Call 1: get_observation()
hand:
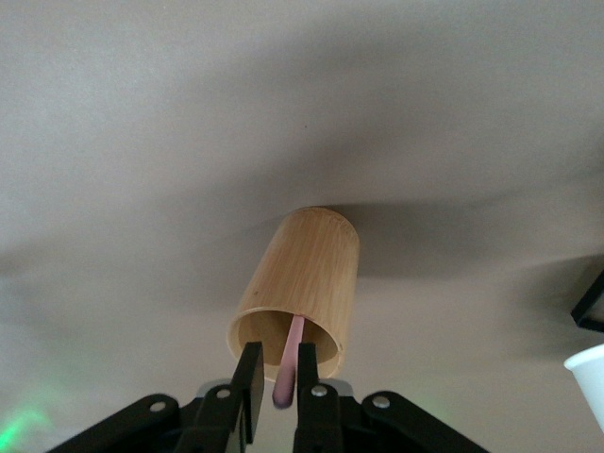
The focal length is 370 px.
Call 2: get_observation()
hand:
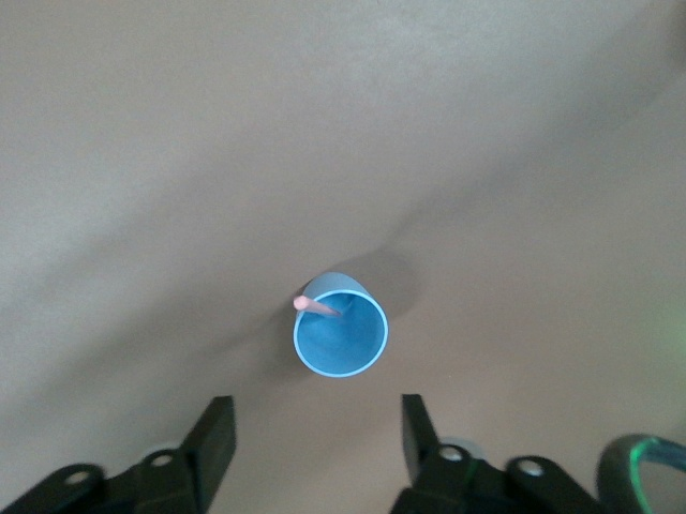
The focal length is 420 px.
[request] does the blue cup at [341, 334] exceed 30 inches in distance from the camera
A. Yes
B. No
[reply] B
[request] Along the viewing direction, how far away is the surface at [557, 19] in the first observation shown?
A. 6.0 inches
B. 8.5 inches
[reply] B
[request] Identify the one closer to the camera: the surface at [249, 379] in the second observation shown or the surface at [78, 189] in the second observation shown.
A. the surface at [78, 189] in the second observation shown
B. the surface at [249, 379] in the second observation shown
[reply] A
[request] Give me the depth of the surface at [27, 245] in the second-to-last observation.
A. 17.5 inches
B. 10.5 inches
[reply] A
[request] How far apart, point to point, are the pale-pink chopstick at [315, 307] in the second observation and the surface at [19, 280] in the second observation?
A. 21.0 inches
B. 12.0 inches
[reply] B
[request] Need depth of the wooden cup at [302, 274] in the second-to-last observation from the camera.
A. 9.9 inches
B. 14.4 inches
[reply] A
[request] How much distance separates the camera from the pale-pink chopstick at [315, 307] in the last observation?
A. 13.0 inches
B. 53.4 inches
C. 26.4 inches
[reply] A
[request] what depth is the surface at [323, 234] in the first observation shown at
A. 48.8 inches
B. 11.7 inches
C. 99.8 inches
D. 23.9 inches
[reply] B
